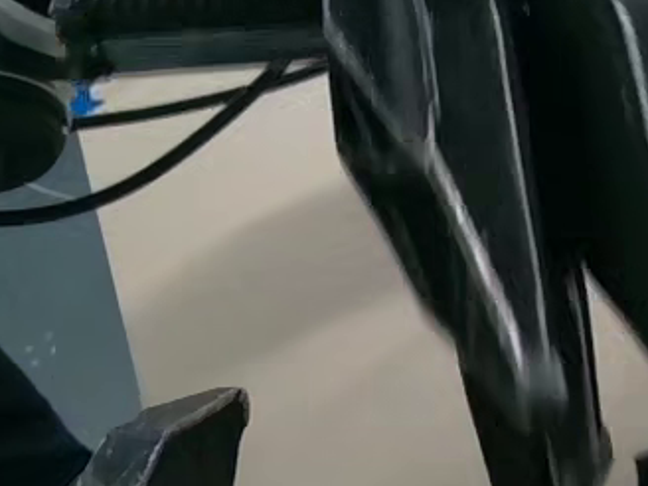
the surface at <635, 87> or the surface at <18, 64> in front: surface at <635, 87>
the surface at <486, 240> distance from lens (cm): 6.7
the surface at <99, 485> camera range (cm): 7.1
